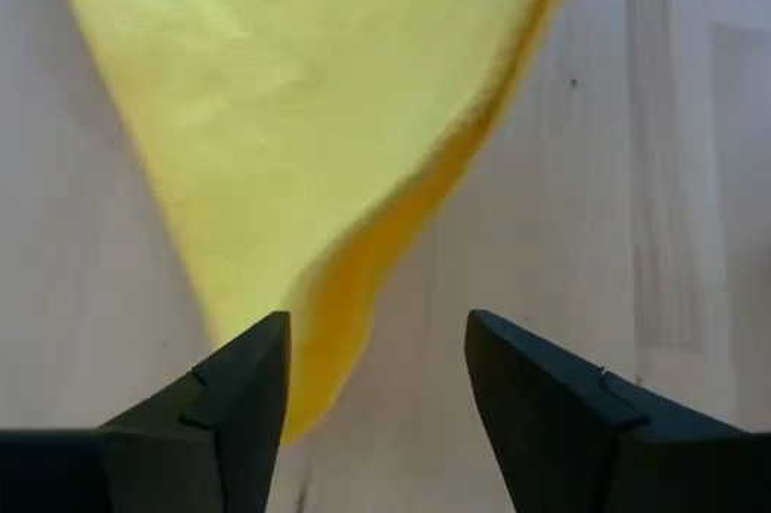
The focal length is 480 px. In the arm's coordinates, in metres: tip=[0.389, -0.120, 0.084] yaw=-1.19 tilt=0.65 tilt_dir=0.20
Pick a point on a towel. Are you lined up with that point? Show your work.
Towel: at (314, 384)
Where the gripper would land if lowered vertically: (329, 364)
Error right in the picture ≈ -0.005 m
Error up in the picture ≈ -0.008 m
Picture right, in the arm's axes = (cos(yaw), sin(yaw)) = (cos(-1.19), sin(-1.19)) = (0.372, -0.928)
Picture up, in the arm's axes = (-sin(yaw), cos(yaw)) = (0.928, 0.372)
Move = error right × picture right + error up × picture up = -0.005 × (0.372, -0.928) + (-0.008) × (0.928, 0.372) = (-0.009, 0.002) m
New position = tip + move = (0.389, -0.120) + (-0.009, 0.002) = (0.380, -0.118) m
Distance to move = √((-0.009)² + 0.002²) = 0.009 m
Lined up (within 0.02 m)? 0.009 < 0.02, so yes
